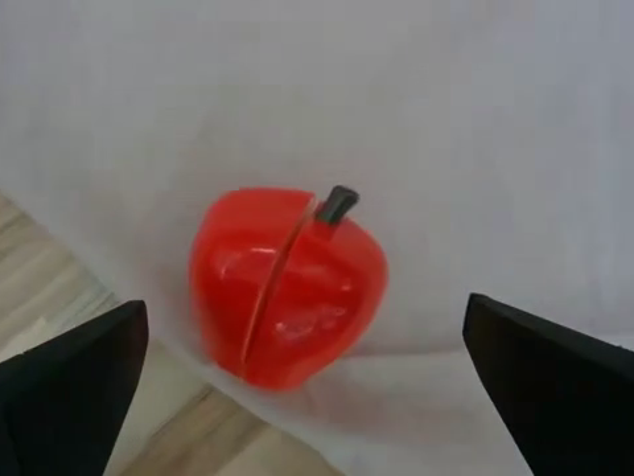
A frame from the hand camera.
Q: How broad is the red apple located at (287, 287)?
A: 57 mm
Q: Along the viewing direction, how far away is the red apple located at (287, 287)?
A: 120 mm
